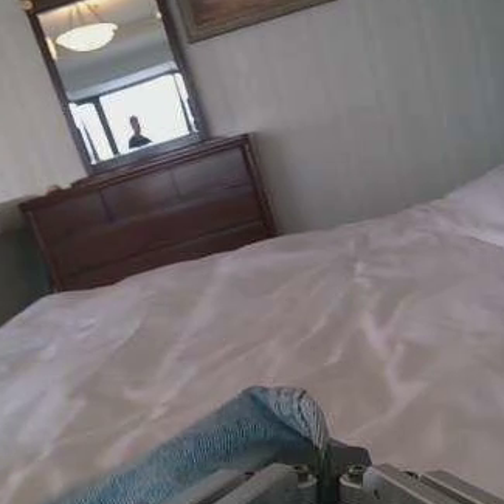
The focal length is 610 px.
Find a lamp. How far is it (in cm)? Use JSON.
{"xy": [89, 33], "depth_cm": 307.5}
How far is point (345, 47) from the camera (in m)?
3.128
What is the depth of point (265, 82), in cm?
318.1
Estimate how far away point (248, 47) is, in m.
3.129
